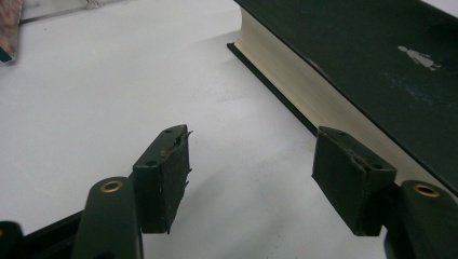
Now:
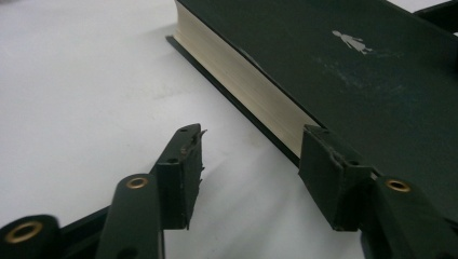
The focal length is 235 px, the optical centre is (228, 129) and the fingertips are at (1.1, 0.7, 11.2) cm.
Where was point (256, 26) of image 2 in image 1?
[323, 38]
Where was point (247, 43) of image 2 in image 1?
[315, 54]
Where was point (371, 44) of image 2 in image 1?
[439, 61]
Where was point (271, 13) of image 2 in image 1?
[337, 26]
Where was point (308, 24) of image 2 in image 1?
[373, 38]
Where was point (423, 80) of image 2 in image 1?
out of view
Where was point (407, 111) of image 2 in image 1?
out of view
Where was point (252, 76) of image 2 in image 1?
[314, 85]
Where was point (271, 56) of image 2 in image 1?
[339, 68]
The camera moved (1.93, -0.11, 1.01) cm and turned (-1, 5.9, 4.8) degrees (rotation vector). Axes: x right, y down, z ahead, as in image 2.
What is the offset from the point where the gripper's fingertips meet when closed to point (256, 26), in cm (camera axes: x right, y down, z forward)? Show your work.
Same point in image 1: (323, 38)
Lens distortion: small
Without the rotation = (323, 38) rotated by (1, -5.9, -4.8) degrees = (289, 30)
Disparity in x = 289 − 256 = 33 px
Pixels from centre = 289 − 228 = 61 px
Depth = (focal length × move right − pixels from centre × move ahead) / disparity = (235 × 1.93 − 61 × 1.01) / 33 = (453.55 − 61.61) / 33 = 391.94 / 33 = 11.9 cm
Right of the camera = (x − centre x) × depth / focal length = (256 − 228) × 11.9 / 235 = 1.4 cm
Down from the camera = (y − centre y) × depth / focal length = (26 − 129) × 11.9 / 235 = -5.2 cm
Offset = (right, down, depth) − fingertips = (1.4, -5.2, 11.9) − (1.1, 0.7, 11.2) = (0.3, -5.9, 0.7) cm
Between the fingers? no
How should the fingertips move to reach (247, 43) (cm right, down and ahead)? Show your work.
Same point in image 1: (315, 54)
Lens distortion: small
Without the rotation = (315, 54) rotated by (1, -5.9, -4.8) degrees = (282, 46)
Disparity in x = 282 − 247 = 35 px
Pixels from centre = 282 − 228 = 54 px
Depth = (focal length × move right − pixels from centre × move ahead) / disparity = (235 × 1.93 − 54 × 1.01) / 35 = (453.55 − 54.54) / 35 = 399.01 / 35 = 11.4 cm
Right of the camera = (x − centre x) × depth / focal length = (247 − 228) × 11.4 / 235 = 0.9 cm
Down from the camera = (y − centre y) × depth / focal length = (43 − 129) × 11.4 / 235 = -4.2 cm
Offset = (right, down, depth) − fingertips = (0.9, -4.2, 11.4) − (1.1, 0.7, 11.2) = (-0.2, -4.9, 0.2) cm
Between the fingers? no
